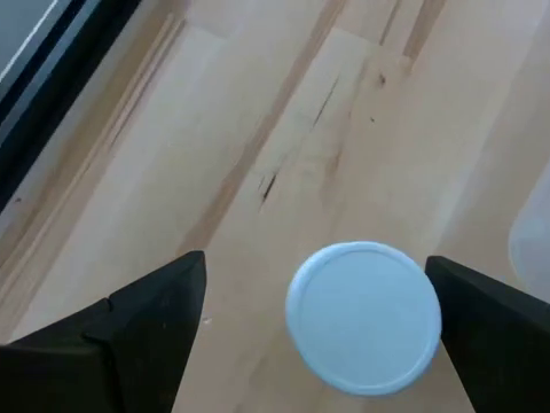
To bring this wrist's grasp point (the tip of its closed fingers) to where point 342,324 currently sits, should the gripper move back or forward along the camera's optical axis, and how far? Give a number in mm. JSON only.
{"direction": "back", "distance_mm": 25}

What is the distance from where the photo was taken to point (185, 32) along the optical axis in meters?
0.189

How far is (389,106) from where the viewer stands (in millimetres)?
170

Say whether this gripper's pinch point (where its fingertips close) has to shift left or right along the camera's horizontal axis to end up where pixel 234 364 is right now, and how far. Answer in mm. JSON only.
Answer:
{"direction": "left", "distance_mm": 31}

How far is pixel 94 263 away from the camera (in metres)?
0.168

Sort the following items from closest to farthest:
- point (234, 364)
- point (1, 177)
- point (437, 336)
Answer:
1. point (437, 336)
2. point (234, 364)
3. point (1, 177)

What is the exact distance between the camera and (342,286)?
0.086 m

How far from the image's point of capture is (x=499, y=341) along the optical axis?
7.7cm

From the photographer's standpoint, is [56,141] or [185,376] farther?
[56,141]

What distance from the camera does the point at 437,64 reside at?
17.2cm

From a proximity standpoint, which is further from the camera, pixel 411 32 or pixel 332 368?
pixel 411 32

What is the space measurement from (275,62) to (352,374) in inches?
5.78

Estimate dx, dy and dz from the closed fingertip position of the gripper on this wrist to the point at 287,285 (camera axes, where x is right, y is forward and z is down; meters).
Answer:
(-0.009, 0.049, 0.013)

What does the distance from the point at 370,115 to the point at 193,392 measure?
14.3cm

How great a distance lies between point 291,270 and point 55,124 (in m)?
0.135

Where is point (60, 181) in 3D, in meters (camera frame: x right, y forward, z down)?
(-0.101, 0.178, -0.012)

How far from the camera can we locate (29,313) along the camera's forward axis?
16.6 centimetres

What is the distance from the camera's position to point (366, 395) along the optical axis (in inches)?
3.20

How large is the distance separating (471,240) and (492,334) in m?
0.084

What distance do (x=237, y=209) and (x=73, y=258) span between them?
77 millimetres

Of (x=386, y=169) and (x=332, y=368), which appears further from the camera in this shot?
(x=386, y=169)

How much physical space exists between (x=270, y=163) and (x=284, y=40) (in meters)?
0.063

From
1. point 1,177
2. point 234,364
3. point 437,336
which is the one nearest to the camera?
point 437,336

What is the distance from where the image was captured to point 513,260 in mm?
150

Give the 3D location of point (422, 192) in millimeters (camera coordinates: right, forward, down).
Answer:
(65, 160, -6)

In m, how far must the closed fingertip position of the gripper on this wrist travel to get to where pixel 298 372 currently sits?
0.062

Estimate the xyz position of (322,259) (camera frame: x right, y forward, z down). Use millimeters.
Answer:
(11, 88, 13)
